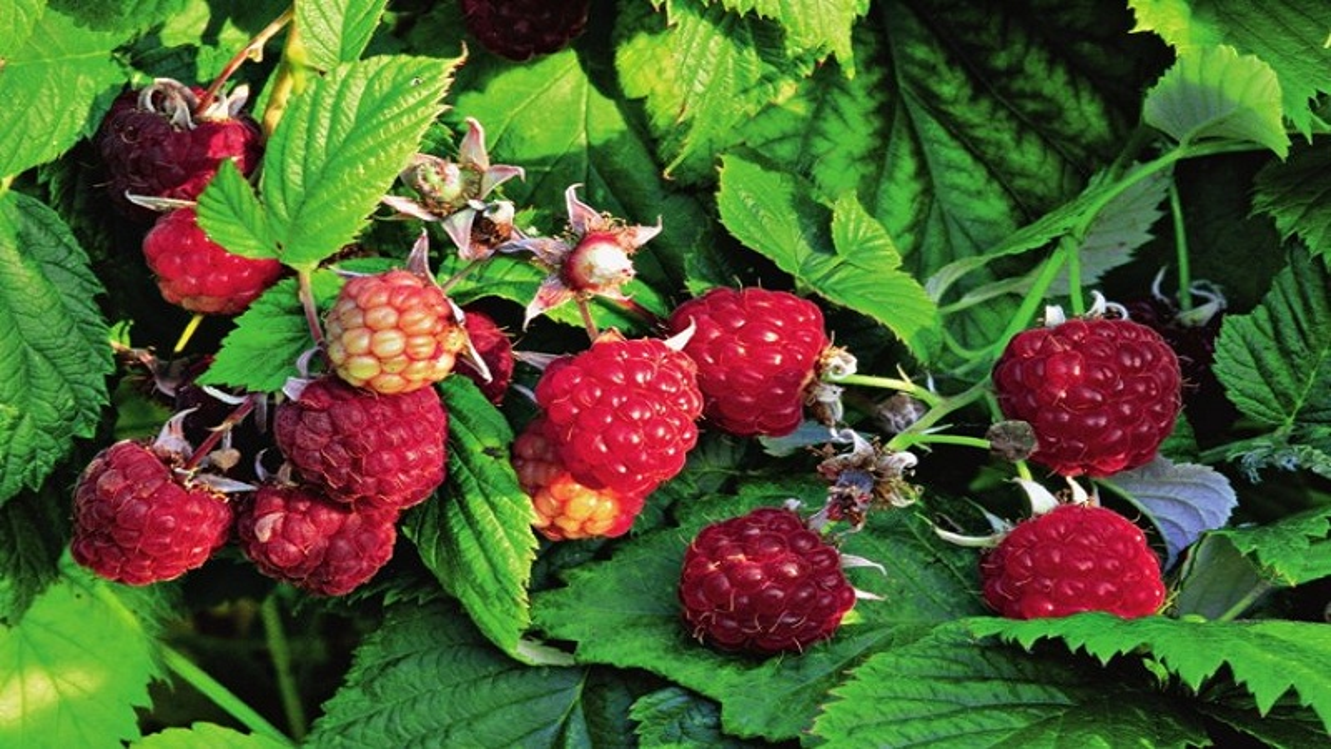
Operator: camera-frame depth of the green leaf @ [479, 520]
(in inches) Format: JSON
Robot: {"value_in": 11.5}
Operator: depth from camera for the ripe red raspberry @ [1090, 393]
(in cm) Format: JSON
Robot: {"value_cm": 30.0}
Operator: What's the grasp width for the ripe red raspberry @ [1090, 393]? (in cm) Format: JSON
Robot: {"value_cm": 2.1}
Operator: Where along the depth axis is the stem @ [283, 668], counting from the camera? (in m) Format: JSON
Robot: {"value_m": 0.363}
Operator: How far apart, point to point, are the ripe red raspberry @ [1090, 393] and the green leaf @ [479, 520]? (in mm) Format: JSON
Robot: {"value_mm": 69}
